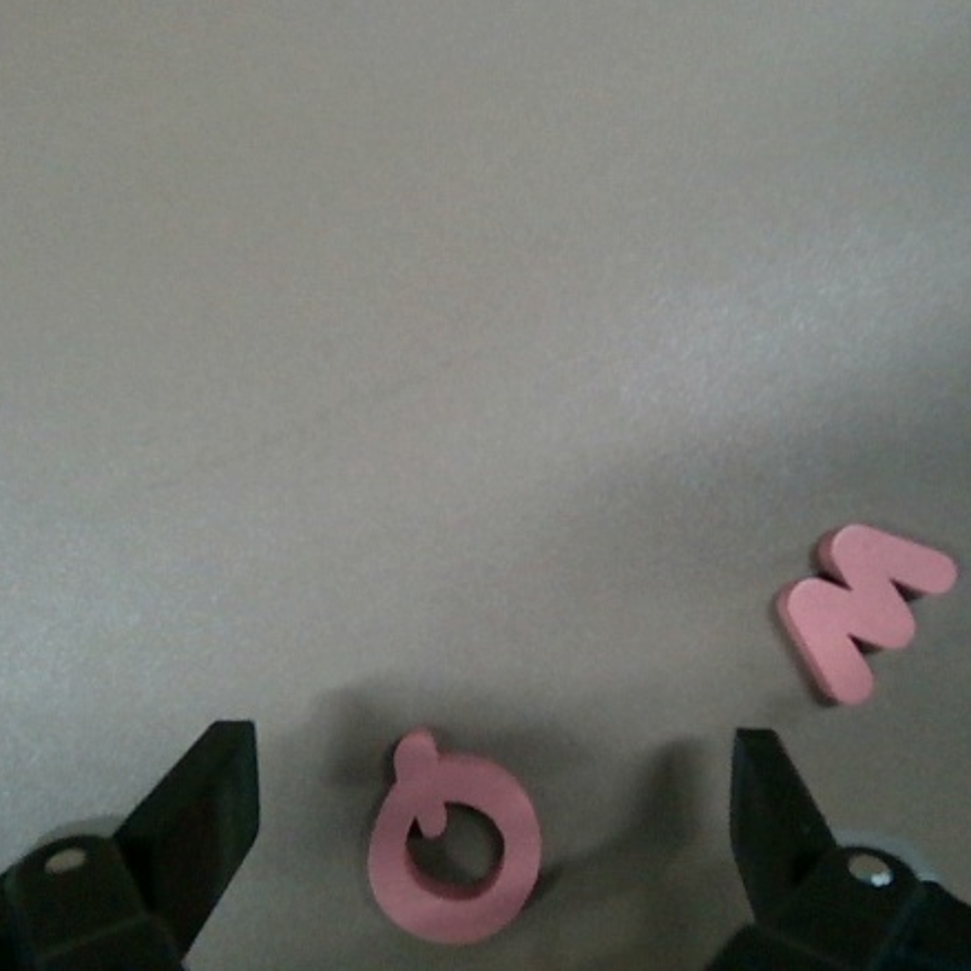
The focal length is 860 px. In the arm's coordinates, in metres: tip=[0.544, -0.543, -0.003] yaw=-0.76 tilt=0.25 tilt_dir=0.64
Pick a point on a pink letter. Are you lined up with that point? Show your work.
Pink letter: pixel (436, 910)
Where the gripper would land: (495, 773)
Offset right in the picture: about -0.011 m
Offset up in the picture: about -0.024 m
Picture right, in the arm's axes = (cos(yaw), sin(yaw)) = (cos(-0.76), sin(-0.76)) = (0.725, -0.689)
Picture up, in the arm's axes = (-sin(yaw), cos(yaw)) = (0.689, 0.725)
Move = offset right * picture right + offset up * picture up = -0.011 * (0.725, -0.689) + (-0.024) * (0.689, 0.725) = (-0.025, -0.010) m
New position = tip + move = (0.544, -0.543) + (-0.025, -0.010) = (0.519, -0.553) m
Length of the move = sqrt((-0.025)^2 + (-0.010)^2) = 0.027 m
Lined up (within 0.02 m)? 0.027 >= 0.02, so no
